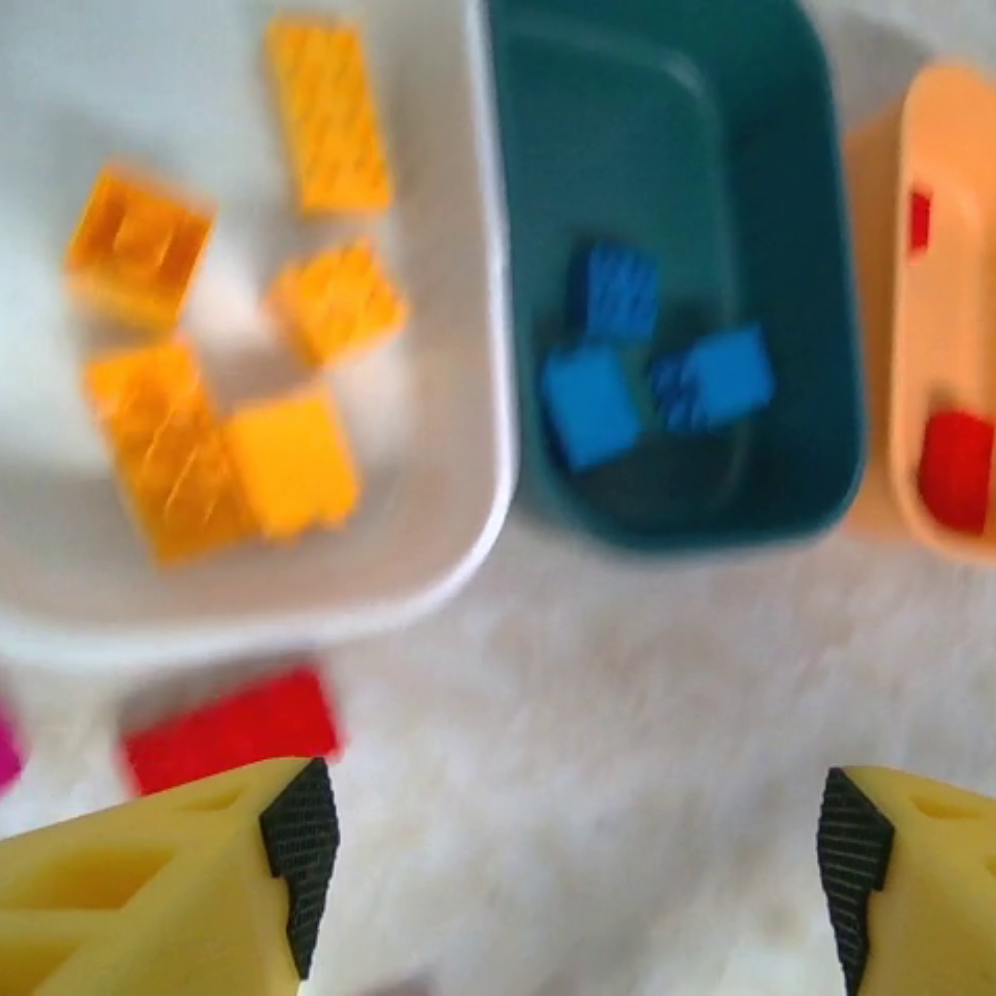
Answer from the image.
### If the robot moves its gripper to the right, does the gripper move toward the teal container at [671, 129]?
Yes

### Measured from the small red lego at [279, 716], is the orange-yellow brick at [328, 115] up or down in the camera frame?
Up

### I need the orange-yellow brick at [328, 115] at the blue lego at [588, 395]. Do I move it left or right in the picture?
Right

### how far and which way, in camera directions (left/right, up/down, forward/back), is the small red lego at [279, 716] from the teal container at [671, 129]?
14.2 centimetres left / 24.5 centimetres down / 11.8 centimetres back

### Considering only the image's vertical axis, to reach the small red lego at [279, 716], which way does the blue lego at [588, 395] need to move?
Down

